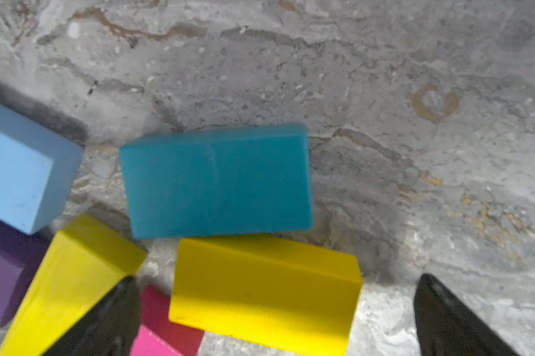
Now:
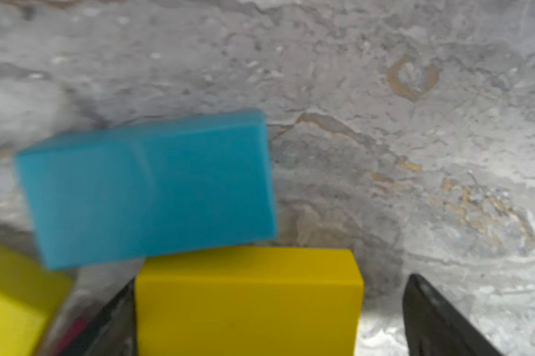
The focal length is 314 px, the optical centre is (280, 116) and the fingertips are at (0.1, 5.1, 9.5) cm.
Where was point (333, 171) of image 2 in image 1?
[363, 179]
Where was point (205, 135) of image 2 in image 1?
[258, 142]
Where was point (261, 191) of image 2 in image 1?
[301, 192]
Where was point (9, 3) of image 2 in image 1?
[121, 35]
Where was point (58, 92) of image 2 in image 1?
[149, 103]
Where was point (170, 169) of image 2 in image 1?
[230, 167]
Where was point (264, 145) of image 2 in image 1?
[306, 153]
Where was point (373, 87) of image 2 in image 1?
[399, 110]
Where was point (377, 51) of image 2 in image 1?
[404, 80]
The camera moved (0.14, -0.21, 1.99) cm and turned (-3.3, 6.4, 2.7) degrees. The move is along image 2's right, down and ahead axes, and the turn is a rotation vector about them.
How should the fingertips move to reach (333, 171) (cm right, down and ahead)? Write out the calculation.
In image 1: (363, 179)
Lens distortion: small
Corrected for the turn = (363, 179) rotated by (3.3, -6.4, -2.7) degrees = (328, 156)
Parallax in y = 156 - 171 = -15 px
Pixels from centre = 156 - 116 = 40 px
Depth = (focal length * move down - pixels from centre * move ahead) / parallax = (314 * (-0.21) - 40 * 1.99) / (-15) = (-65.94 - 79.6) / (-15) = -145.54 / (-15) = 9.7 cm
Right of the camera = (x - centre x) * depth / focal length = (333 - 280) * 9.7 / 314 = 1.6 cm
Down from the camera = (y - centre y) * depth / focal length = (171 - 116) * 9.7 / 314 = 1.7 cm
Offset = (right, down, depth) - fingertips = (1.6, 1.7, 9.7) - (0.1, 5.1, 9.5) = (1.5, -3.4, 0.2) cm
Between the fingers? no
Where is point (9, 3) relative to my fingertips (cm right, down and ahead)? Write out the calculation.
In image 1: (121, 35)
Lens distortion: small
Corrected for the turn = (121, 35) rotated by (3.3, -6.4, -2.7) degrees = (66, 18)
Parallax in x = 66 - 9 = 57 px
Pixels from centre = 66 - 280 = -214 px
Depth = (focal length * move right - pixels from centre * move ahead) / parallax = (314 * 0.14 - (-214) * 1.99) / 57 = (43.96 - (-425.86)) / 57 = 469.82 / 57 = 8.2 cm
Right of the camera: about -7.2 cm
Down from the camera: about -2.8 cm
Offset = (right, down, depth) - fingertips = (-7.2, -2.8, 8.2) - (0.1, 5.1, 9.5) = (-7.3, -7.9, -1.3) cm
Between the fingers? no
